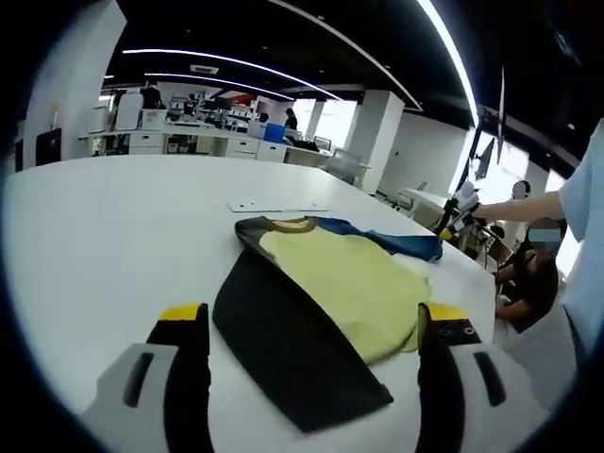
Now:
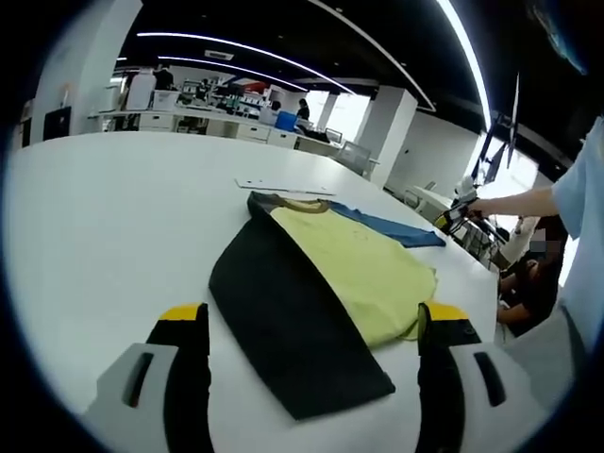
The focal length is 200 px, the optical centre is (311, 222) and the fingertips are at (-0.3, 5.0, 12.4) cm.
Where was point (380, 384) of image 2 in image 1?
[378, 395]
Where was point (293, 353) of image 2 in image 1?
[294, 372]
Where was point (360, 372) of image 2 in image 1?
[358, 386]
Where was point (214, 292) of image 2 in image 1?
[216, 319]
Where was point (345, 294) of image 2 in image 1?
[338, 315]
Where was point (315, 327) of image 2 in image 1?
[312, 348]
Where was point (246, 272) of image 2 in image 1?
[243, 301]
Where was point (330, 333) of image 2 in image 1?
[327, 353]
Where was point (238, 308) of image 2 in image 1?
[238, 334]
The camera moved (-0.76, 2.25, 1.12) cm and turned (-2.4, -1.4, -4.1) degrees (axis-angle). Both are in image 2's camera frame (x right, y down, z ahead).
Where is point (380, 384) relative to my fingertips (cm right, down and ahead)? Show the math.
In image 1: (378, 395)
Lens distortion: too large to triangulate
Depth by eye ≈ 12.5 cm
Right of the camera ≈ 6.1 cm
Down from the camera ≈ 14.4 cm
Offset = (right, down, depth) − fingertips = (6.1, 14.4, 12.5) − (-0.3, 5.0, 12.4) = (6.4, 9.4, 0.1) cm
Is that point where the fingertips would close? no
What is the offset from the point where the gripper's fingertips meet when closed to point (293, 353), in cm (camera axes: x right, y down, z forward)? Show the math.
In image 1: (294, 372)
Lens distortion: too large to triangulate
Depth by eye ≈ 13.7 cm
Right of the camera ≈ -1.4 cm
Down from the camera ≈ 10.7 cm
Offset = (right, down, depth) − fingertips = (-1.4, 10.7, 13.7) − (-0.3, 5.0, 12.4) = (-1.1, 5.7, 1.3) cm
Is that point where the fingertips would close? no
